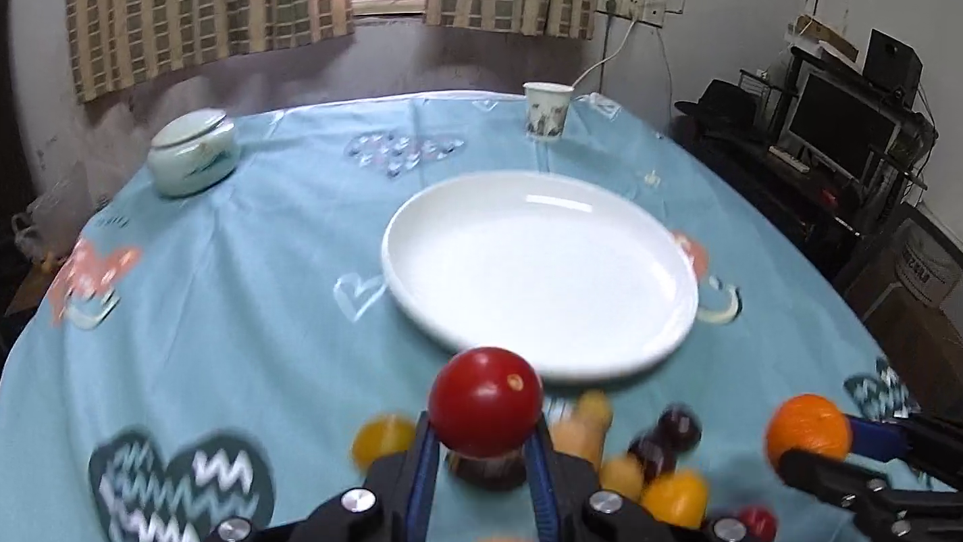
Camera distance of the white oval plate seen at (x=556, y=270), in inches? 13.6
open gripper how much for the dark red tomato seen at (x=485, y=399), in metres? 0.029
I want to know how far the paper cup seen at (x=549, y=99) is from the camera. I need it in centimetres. 51.9
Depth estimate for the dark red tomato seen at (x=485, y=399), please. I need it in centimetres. 10.0
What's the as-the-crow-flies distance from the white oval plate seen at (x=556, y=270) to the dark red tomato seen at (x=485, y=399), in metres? 0.261
